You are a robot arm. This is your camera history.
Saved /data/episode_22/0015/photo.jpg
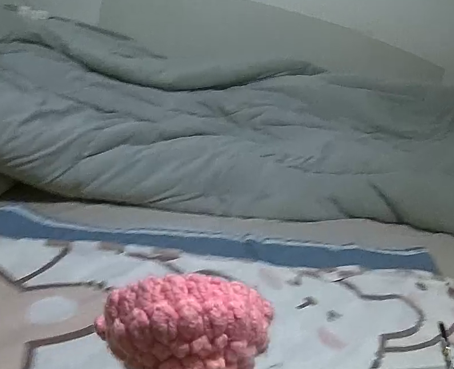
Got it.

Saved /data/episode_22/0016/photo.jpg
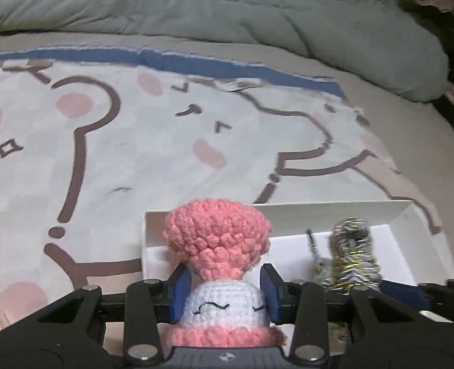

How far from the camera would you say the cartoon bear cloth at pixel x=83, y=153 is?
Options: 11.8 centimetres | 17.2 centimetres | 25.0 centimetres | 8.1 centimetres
25.0 centimetres
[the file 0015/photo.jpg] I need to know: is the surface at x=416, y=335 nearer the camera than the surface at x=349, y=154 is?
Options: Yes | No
Yes
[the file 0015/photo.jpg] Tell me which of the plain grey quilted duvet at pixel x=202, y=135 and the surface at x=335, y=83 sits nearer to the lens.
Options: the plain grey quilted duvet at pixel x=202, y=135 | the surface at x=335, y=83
the plain grey quilted duvet at pixel x=202, y=135
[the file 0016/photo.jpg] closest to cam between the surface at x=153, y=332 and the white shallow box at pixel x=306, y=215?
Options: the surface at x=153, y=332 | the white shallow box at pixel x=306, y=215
the surface at x=153, y=332
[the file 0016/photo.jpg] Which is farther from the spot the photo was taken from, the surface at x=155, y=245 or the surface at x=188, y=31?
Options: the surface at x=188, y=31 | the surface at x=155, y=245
the surface at x=188, y=31
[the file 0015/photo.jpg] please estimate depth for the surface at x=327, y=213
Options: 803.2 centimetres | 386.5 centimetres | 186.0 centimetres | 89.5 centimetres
89.5 centimetres
